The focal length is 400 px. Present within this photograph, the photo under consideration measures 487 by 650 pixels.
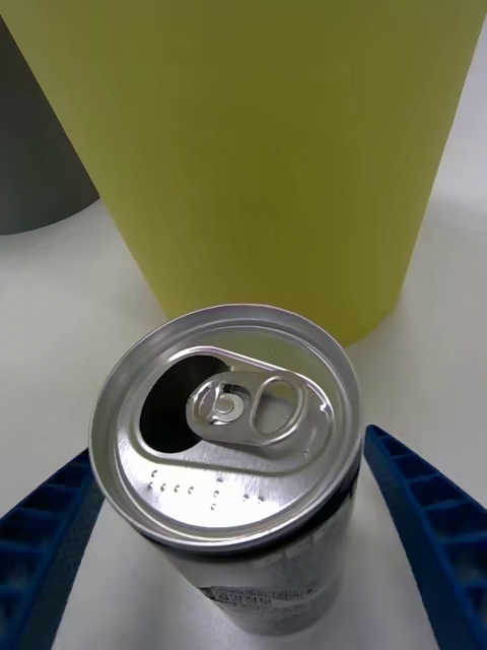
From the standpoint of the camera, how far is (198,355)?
0.090 meters

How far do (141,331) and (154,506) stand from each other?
0.182 m

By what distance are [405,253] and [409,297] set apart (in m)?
0.046

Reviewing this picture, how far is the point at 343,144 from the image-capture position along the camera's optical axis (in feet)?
0.400

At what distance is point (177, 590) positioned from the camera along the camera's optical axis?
144 millimetres

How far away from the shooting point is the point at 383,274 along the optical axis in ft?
0.595

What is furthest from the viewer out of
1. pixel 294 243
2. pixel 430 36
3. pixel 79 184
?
pixel 79 184

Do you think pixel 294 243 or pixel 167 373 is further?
pixel 294 243

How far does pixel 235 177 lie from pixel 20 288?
0.764 ft

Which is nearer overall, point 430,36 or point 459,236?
point 430,36

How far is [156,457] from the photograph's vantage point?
0.250 ft

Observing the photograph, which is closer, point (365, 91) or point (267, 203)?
point (365, 91)

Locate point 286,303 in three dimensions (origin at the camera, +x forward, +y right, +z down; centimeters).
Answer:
(17.3, 2.0, -1.1)

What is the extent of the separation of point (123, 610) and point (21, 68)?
341mm

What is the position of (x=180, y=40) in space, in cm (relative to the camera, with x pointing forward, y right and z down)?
(9.9, -1.5, -7.2)

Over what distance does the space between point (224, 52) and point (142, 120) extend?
1.34 inches

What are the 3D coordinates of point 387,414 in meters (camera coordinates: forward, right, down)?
(0.180, 0.067, 0.039)

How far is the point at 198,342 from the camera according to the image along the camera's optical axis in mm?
93

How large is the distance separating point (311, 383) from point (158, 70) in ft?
0.302

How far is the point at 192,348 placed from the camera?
3.60 inches

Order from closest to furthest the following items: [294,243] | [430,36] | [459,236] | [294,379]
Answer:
[294,379], [430,36], [294,243], [459,236]

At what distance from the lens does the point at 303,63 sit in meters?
0.102

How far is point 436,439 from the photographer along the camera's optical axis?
169 mm
